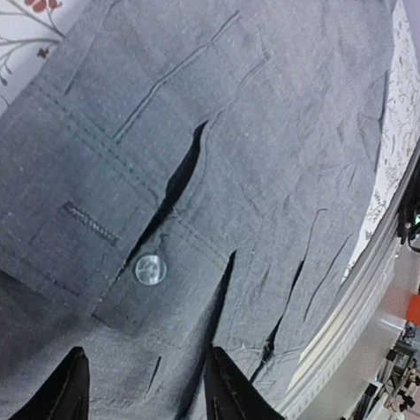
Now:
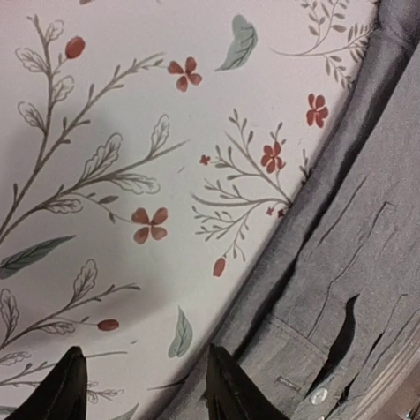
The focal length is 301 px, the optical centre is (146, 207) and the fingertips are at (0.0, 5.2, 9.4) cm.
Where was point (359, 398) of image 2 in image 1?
[295, 353]
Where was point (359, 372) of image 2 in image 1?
[282, 316]
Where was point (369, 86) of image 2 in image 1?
out of view
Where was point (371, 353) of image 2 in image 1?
[294, 289]
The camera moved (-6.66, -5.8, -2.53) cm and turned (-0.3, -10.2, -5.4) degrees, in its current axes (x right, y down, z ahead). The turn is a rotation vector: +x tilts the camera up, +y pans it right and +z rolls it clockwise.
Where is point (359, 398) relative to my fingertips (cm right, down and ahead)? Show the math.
Match in image 1: (295, 353)
Lens distortion: too large to triangulate
Depth by eye ≈ 19.1 cm
Right of the camera ≈ 19.7 cm
Down from the camera ≈ 17.7 cm
Offset = (right, down, depth) − fingertips = (19.7, 17.7, 19.1) − (0.0, 5.2, 9.4) = (19.7, 12.5, 9.7) cm
Between the fingers? no
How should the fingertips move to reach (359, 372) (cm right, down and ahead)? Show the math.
Match in image 1: (282, 316)
Lens distortion: too large to triangulate
Depth by eye ≈ 18.0 cm
Right of the camera ≈ 17.7 cm
Down from the camera ≈ 13.7 cm
Offset = (right, down, depth) − fingertips = (17.7, 13.7, 18.0) − (0.0, 5.2, 9.4) = (17.7, 8.5, 8.6) cm
Between the fingers? no
